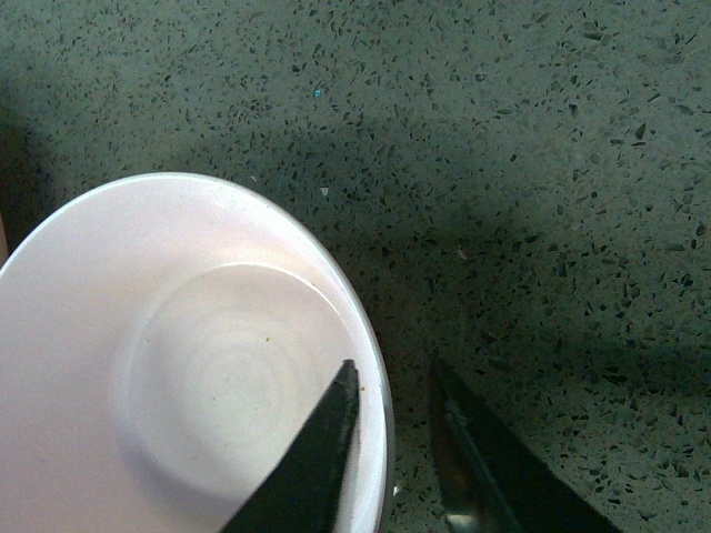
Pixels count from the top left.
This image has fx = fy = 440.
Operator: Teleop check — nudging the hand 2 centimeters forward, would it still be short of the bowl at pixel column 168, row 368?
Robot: Yes.
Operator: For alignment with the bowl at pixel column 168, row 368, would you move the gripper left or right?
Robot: left
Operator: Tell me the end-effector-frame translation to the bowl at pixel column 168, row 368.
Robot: Left by 6.9 centimeters; down by 3.0 centimeters; forward by 3.3 centimeters.
